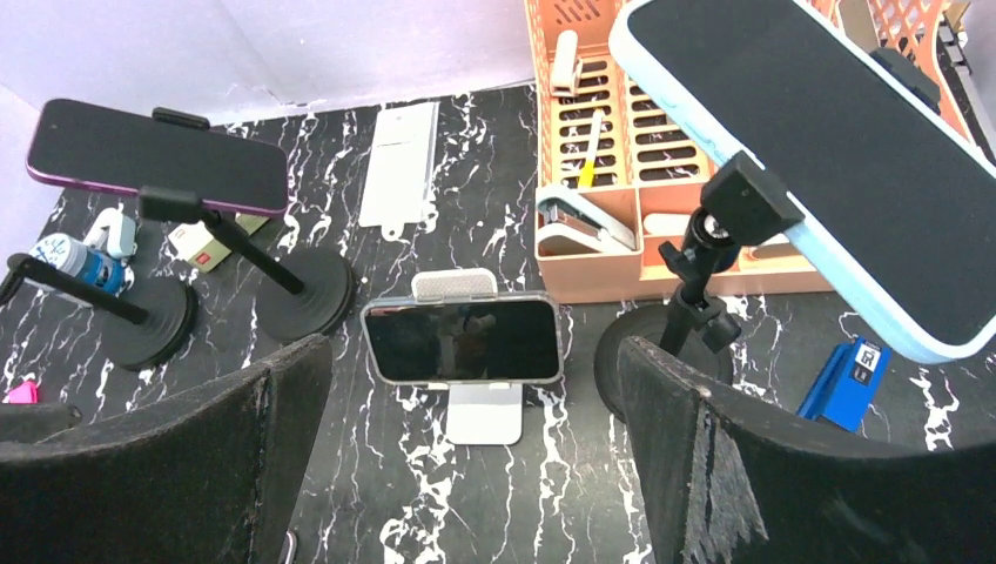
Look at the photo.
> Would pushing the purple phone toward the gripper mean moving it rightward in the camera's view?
yes
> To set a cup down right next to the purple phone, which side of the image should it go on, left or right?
left
